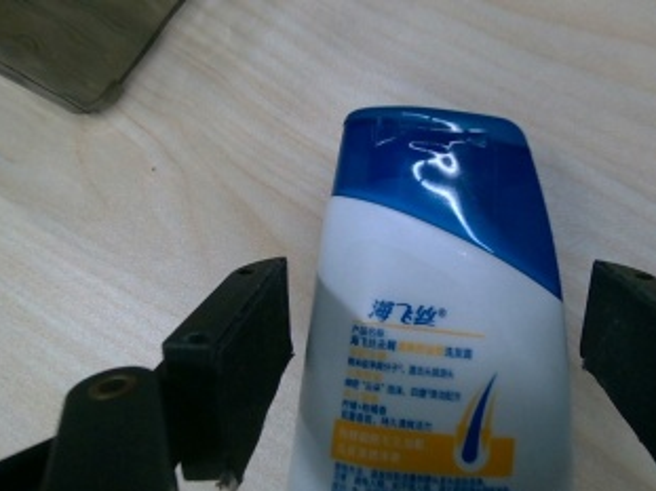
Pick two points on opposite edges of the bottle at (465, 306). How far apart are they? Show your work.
Physical span ≈ 4.8 cm
Opposite edges: (315, 306), (560, 306)
Span in pixels = 560 - 315 = 245 px
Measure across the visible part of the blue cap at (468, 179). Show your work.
Physical span ≈ 4.6 cm
Opposite edges: (346, 124), (548, 216)
Span in pixels = √((548 - 346)² + (216 - 124)²) = 222 px
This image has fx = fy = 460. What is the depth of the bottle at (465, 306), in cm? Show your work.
Distance from the camera = focal length · physical span / span in pixels = 460 · 4.8 / 245 = 9.0 cm
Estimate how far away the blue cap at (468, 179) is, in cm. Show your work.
Distance from the camera = focal length · physical span / span in pixels = 460 · 4.6 / 222 = 9.5 cm
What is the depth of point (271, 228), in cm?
12.7
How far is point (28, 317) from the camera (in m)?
0.13
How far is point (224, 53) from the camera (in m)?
0.13
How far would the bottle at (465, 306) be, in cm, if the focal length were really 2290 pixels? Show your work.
Distance from the camera = focal length · physical span / span in pixels = 2290 · 4.8 / 245 = 44.9 cm
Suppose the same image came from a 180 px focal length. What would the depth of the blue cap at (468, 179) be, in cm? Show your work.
Distance from the camera = focal length · physical span / span in pixels = 180 · 4.6 / 222 = 3.7 cm
